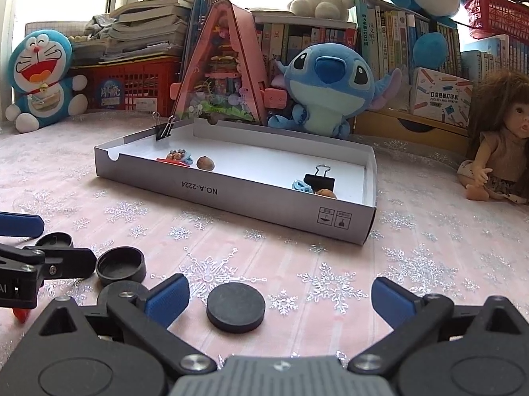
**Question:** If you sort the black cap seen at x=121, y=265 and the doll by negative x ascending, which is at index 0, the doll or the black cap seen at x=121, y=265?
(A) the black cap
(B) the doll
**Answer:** (B) the doll

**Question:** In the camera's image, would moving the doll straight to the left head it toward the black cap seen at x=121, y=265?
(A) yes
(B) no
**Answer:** (A) yes

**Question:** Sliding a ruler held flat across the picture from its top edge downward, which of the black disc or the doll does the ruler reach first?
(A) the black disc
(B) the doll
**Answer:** (B) the doll

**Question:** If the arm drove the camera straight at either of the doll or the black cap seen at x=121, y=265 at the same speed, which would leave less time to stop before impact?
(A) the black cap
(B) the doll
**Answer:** (A) the black cap

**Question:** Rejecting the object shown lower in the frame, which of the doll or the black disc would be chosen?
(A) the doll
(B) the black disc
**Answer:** (A) the doll

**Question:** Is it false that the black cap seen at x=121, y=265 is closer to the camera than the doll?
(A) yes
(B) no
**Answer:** (B) no

